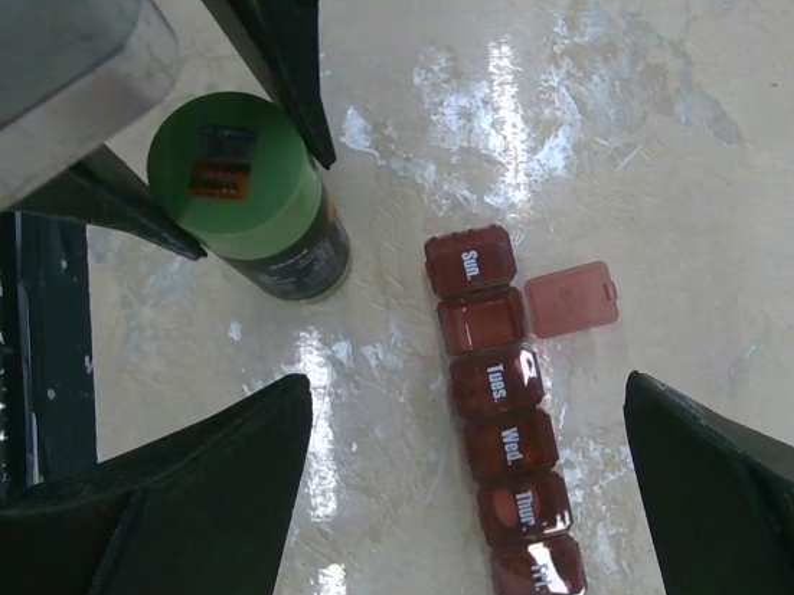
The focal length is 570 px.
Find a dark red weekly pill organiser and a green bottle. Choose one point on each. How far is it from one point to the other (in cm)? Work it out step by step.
Dark red weekly pill organiser: pixel (497, 389), depth ≈ 25.3 cm
Green bottle: pixel (232, 173), depth ≈ 17.7 cm
Gap across the image ≈ 11.6 cm
Depth gap = 25.3 − 17.7 = 7.6 cm
Distance = √(gap across the image² + depth gap²) = √(11.6² + 7.6²) = 13.9 cm
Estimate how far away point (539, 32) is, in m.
0.296
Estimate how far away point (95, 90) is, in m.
0.094
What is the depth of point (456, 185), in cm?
28.7
